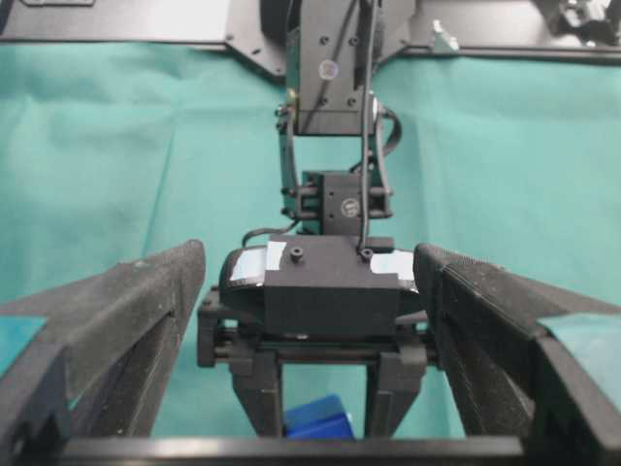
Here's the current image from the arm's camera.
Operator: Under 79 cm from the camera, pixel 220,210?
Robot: Yes
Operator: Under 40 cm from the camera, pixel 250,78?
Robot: No
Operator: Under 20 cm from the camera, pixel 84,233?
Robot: No
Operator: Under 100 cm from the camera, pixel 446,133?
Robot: Yes
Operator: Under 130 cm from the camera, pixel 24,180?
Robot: Yes
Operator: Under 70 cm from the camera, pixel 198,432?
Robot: Yes
